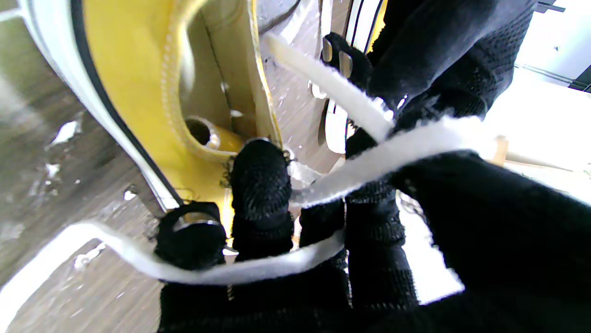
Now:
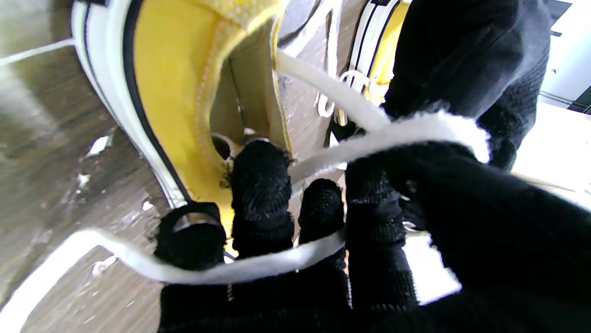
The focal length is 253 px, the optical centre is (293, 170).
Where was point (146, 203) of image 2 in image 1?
[127, 193]
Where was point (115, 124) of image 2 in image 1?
[83, 107]
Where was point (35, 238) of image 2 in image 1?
[5, 233]
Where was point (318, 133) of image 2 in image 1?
[313, 115]
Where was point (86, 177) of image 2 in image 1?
[55, 167]
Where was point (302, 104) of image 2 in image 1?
[294, 85]
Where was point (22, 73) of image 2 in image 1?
out of view
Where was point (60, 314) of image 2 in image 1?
[43, 309]
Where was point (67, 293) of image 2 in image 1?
[48, 288]
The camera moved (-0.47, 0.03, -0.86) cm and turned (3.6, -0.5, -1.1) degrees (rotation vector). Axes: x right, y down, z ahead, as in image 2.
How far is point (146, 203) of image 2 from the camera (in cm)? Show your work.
Same point in image 1: (127, 193)
Lens distortion: small
With the camera's turn undone = (127, 193) rotated by (-3.6, 0.5, 1.1) degrees = (128, 206)
Shift in x = 128 - 146 = -18 px
Pixels from centre = 128 - 293 = -165 px
Depth = (focal length × move right - pixels from centre × move ahead) / shift = (253 × (-0.47) - (-165) × (-0.86)) / (-18) = (-118.91 - 141.9) / (-18) = -260.81 / (-18) = 14.5 cm
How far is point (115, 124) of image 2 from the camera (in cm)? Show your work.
Same point in image 1: (83, 107)
Lens distortion: small
With the camera's turn undone = (83, 107) rotated by (-3.6, 0.5, 1.1) degrees = (91, 120)
Shift in x = 91 - 115 = -24 px
Pixels from centre = 91 - 293 = -202 px
Depth = (focal length × move right - pixels from centre × move ahead) / shift = (253 × (-0.47) - (-202) × (-0.86)) / (-24) = (-118.91 - 173.72) / (-24) = -292.63 / (-24) = 12.2 cm
